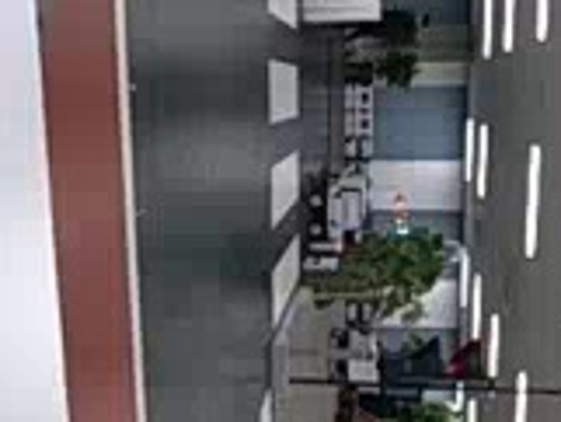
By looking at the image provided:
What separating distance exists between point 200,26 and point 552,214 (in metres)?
4.838

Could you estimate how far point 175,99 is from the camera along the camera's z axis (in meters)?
3.882

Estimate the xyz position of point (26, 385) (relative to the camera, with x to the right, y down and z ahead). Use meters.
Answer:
(-0.157, 0.108, 0.462)

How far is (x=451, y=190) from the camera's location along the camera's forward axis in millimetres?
11704

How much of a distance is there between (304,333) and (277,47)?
311.9cm

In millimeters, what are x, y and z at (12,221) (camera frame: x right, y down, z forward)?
(-158, 7, 446)

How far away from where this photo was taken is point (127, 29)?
3164mm

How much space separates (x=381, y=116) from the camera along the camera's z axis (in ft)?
38.674

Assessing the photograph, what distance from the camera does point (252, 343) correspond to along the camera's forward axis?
5.949 meters

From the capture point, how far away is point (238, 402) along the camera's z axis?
534.3cm

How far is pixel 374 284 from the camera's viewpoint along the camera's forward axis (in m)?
9.090

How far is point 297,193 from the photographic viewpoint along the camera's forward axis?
859.7 cm

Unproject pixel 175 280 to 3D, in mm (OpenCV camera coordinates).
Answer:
(-538, 364, 3906)

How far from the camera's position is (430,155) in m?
11.735

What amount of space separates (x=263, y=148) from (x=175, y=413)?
2.966m
